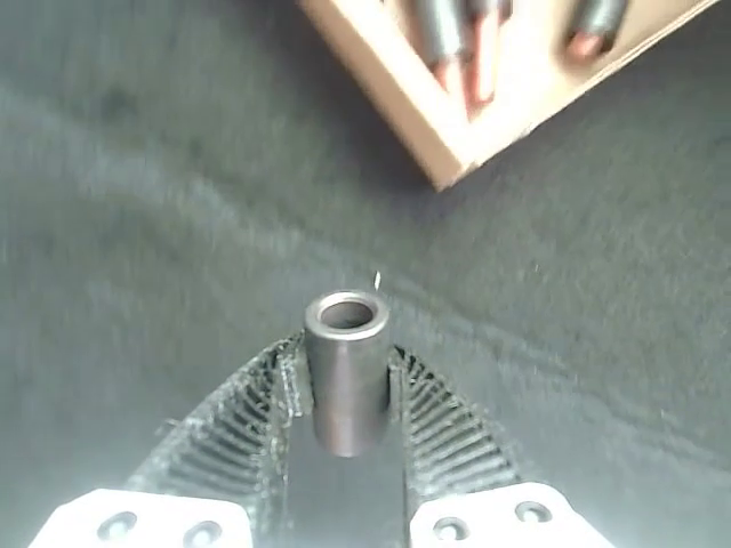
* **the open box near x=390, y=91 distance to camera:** 167 millimeters
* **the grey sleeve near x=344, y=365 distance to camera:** 115 millimeters
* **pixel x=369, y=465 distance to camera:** 188 millimeters
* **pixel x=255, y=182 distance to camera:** 186 millimeters
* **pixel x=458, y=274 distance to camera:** 193 millimeters
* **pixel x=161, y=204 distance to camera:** 183 millimeters
